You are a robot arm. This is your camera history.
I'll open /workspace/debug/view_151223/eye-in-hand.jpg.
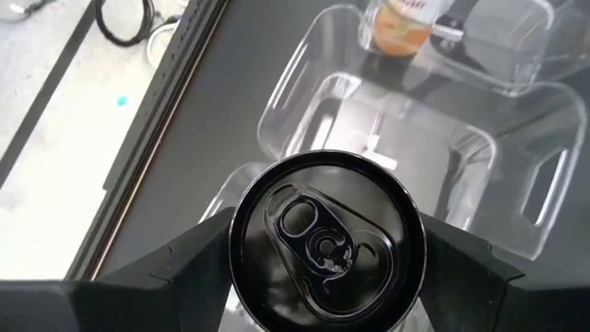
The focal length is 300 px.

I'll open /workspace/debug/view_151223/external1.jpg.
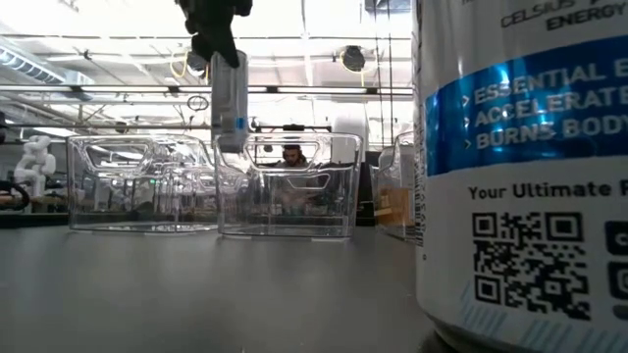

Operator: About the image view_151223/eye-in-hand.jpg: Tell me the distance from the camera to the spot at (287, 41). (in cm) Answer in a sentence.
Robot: From where the picture was taken, the spot at (287, 41) is about 40.5 centimetres away.
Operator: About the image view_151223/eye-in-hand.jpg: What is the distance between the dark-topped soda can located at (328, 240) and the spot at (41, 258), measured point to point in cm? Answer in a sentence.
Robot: The vector from the dark-topped soda can located at (328, 240) to the spot at (41, 258) has a length of 166.4 centimetres.
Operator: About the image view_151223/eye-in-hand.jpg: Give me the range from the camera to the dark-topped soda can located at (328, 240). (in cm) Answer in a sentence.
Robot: The camera sees the dark-topped soda can located at (328, 240) at a depth of 8.2 centimetres.
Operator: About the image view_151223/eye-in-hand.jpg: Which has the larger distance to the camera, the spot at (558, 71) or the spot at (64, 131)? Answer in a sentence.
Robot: When the spot at (558, 71) and the spot at (64, 131) are compared by camera distance, the farther is the spot at (64, 131).
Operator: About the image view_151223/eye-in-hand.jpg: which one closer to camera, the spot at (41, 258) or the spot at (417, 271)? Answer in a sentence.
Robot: For the spot at (41, 258) versus the spot at (417, 271), closer to the camera is the spot at (417, 271).
